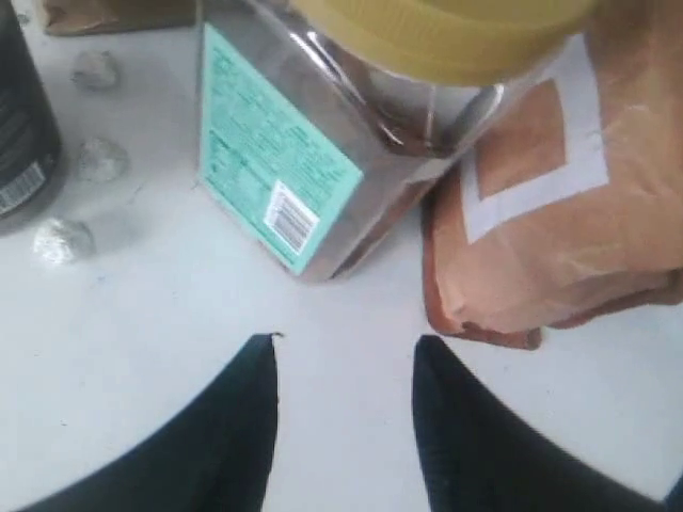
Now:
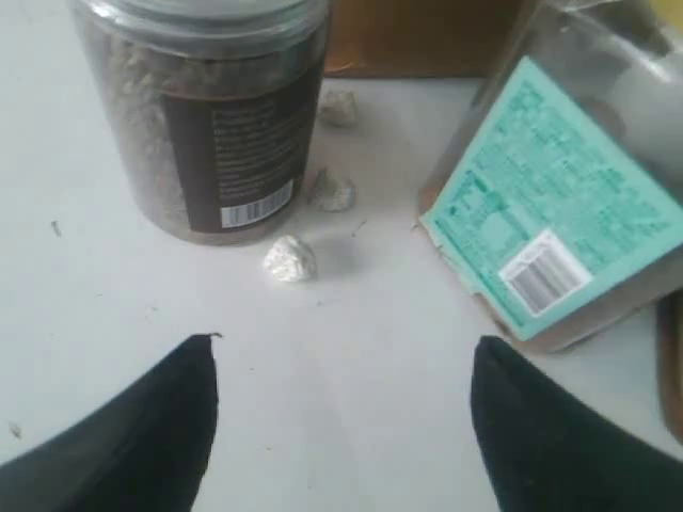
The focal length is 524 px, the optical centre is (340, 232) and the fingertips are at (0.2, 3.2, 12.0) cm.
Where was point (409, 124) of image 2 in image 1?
[178, 77]
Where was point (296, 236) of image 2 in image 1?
[61, 217]
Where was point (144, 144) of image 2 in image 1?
out of view
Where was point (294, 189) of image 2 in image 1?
[45, 169]
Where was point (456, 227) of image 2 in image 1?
[222, 182]
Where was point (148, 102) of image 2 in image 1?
out of view
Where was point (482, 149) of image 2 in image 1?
[212, 111]
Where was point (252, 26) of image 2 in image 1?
out of view
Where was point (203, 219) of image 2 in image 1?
out of view
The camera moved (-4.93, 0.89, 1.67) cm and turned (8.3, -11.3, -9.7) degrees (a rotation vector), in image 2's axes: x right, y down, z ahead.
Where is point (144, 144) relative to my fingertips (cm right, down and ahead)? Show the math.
In image 1: out of view, so can't triangulate
Depth ≈ 16.0 cm
Right of the camera = (x - centre x) * depth / focal length = (144 - 340) * 16.0 / 524 = -6.0 cm
Down from the camera = (y - centre y) * depth / focal length = (144 - 232) * 16.0 / 524 = -2.7 cm
From the fingertips = (right, down, depth) - fingertips = (-6.0, -2.7, 16.0) - (0.2, 3.2, 12.0) = (-6.2, -5.9, 4.0) cm
Would closing now pinch that exact spot? no
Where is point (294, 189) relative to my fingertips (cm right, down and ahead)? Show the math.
In image 1: (45, 169)
Lens distortion: small
Without the rotation = (45, 169) rotated by (-8.3, 11.3, 9.7) degrees = (178, 211)
Shift in x = 178 - 294 = -116 px
Pixels from centre = 178 - 340 = -162 px
Depth = (focal length * move right - pixels from centre * move ahead) / shift = (524 * (-4.93) - (-162) * 1.67) / (-116) = (-2583.32 - (-270.54)) / (-116) = -2312.78 / (-116) = 19.9 cm
Right of the camera = (x - centre x) * depth / focal length = (294 - 340) * 19.9 / 524 = -1.7 cm
Down from the camera = (y - centre y) * depth / focal length = (189 - 232) * 19.9 / 524 = -1.6 cm
From the fingertips = (right, down, depth) - fingertips = (-1.7, -1.6, 19.9) - (0.2, 3.2, 12.0) = (-1.9, -4.8, 7.9) cm
Would closing now pinch that exact spot? no
